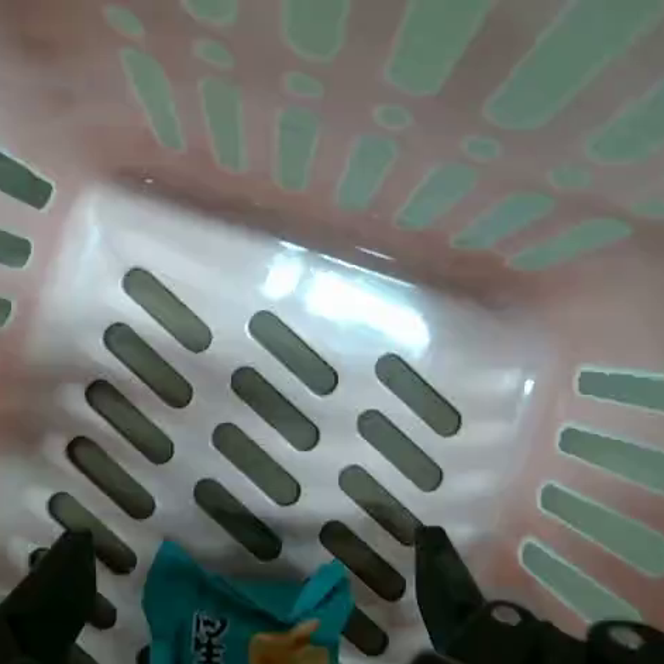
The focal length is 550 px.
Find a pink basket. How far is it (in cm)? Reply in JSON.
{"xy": [302, 289], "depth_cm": 16.9}
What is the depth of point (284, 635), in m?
0.135
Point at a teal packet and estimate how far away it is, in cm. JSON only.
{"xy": [247, 613], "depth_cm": 13.6}
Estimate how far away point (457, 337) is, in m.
0.170
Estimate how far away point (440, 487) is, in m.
0.171
